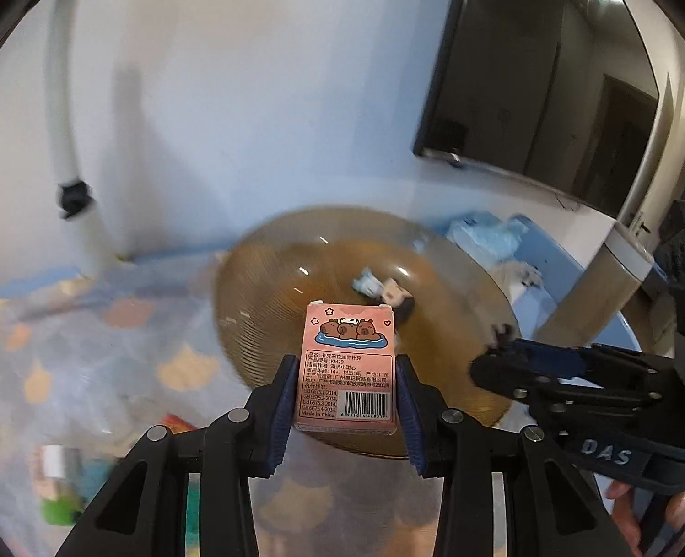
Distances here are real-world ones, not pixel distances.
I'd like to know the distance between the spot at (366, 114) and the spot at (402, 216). 18.2 cm
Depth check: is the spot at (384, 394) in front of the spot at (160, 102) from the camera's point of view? Yep
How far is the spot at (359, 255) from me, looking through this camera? 31.2 cm
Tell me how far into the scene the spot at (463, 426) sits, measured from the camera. 6.8 cm
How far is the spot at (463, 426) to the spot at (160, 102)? 34.1 cm
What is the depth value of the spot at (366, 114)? 30.1 cm
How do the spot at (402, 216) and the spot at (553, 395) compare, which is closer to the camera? The spot at (553, 395)
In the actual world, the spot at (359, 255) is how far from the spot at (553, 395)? 24.7 cm
